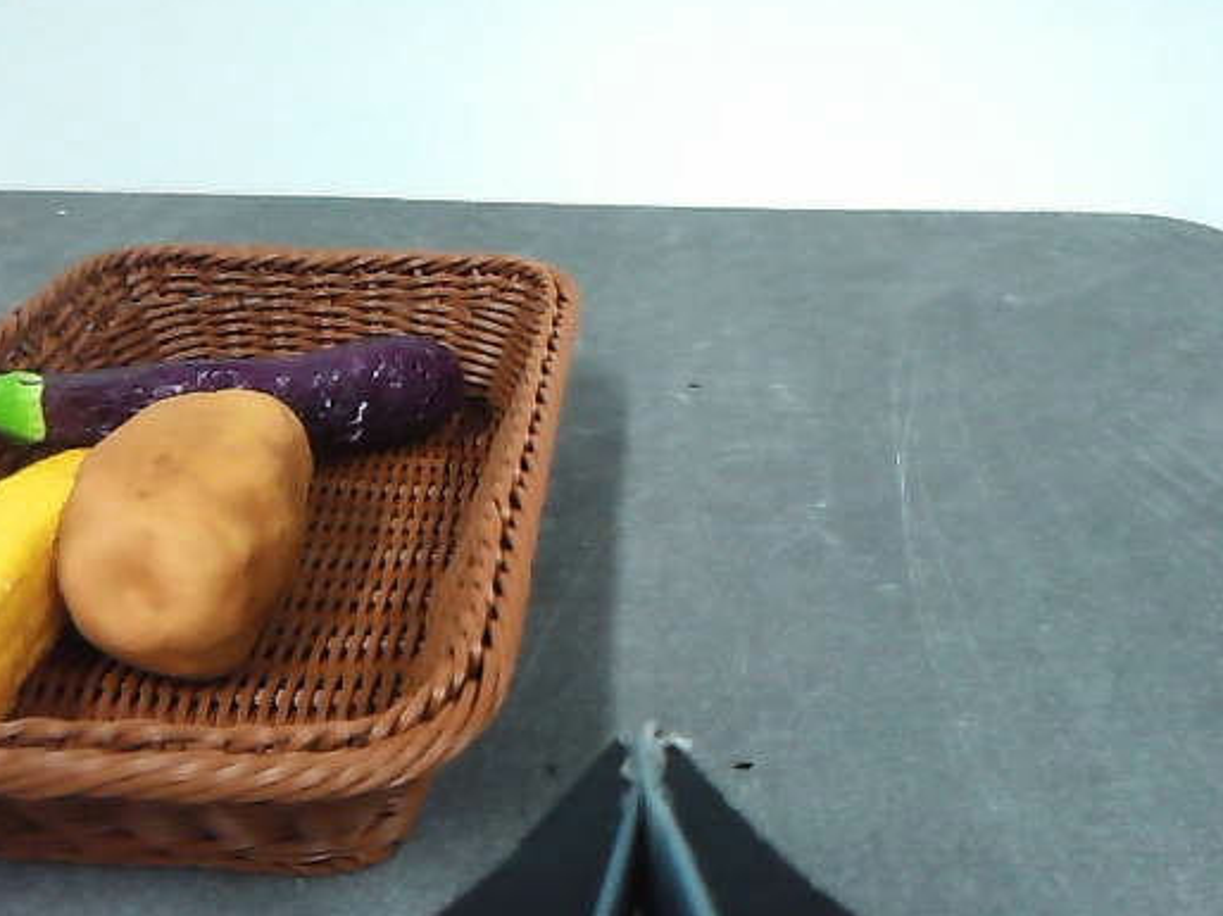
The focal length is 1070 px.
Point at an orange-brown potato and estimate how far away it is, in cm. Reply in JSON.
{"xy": [184, 524], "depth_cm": 26.9}
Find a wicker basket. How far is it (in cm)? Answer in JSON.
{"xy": [289, 767], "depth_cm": 20.6}
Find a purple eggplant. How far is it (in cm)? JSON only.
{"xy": [379, 391], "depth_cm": 37.5}
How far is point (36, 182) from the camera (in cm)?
69.4
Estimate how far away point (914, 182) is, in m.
0.720
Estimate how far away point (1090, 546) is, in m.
0.394
